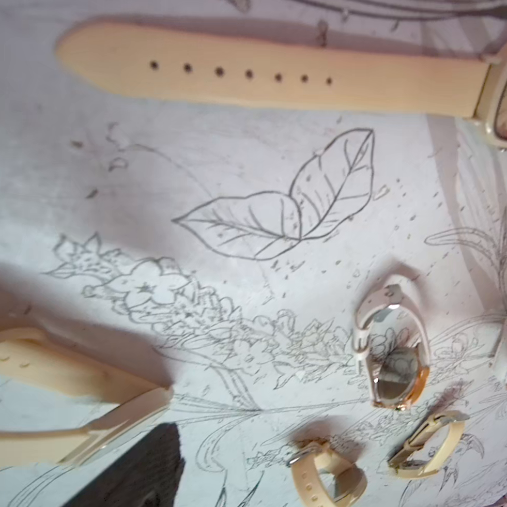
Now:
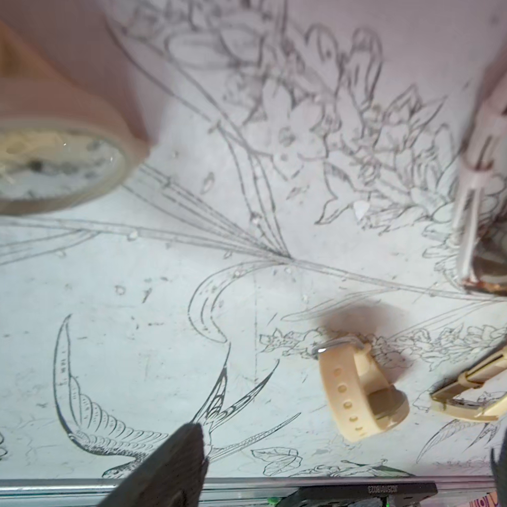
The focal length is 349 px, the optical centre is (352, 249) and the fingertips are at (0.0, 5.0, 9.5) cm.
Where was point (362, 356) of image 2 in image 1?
[323, 455]
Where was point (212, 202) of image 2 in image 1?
[209, 398]
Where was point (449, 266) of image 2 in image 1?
[368, 383]
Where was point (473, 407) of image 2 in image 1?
[416, 467]
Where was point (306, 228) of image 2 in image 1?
[269, 393]
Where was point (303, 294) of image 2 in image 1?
[273, 427]
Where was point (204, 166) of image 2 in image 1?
[203, 383]
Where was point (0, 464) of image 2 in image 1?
out of view
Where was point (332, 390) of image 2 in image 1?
[302, 490]
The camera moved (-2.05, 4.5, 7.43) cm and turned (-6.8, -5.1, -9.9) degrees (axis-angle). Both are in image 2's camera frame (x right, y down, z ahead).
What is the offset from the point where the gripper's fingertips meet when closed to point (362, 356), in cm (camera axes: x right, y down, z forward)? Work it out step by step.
In image 1: (323, 455)
Lens distortion: small, but non-square pixels can throw off triangulation
Depth by eye ≈ 15.3 cm
Right of the camera ≈ 0.4 cm
Down from the camera ≈ 4.4 cm
Offset = (right, down, depth) - fingertips = (0.4, 4.4, 15.3) - (0.0, 5.0, 9.5) = (0.4, -0.6, 5.8) cm
Between the fingers? no
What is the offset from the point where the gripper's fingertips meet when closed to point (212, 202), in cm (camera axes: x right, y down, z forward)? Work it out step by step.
In image 1: (209, 398)
Lens distortion: small, but non-square pixels can throw off triangulation
Depth by eye ≈ 9.4 cm
Right of the camera = (x - centre x) × depth / focal length = (212 - 352) × 9.4 / 349 = -3.8 cm
Down from the camera = (y - centre y) × depth / focal length = (202 - 249) × 9.4 / 349 = -1.3 cm
Offset = (right, down, depth) - fingertips = (-3.8, -1.3, 9.4) - (0.0, 5.0, 9.5) = (-3.8, -6.3, -0.1) cm
Between the fingers? no
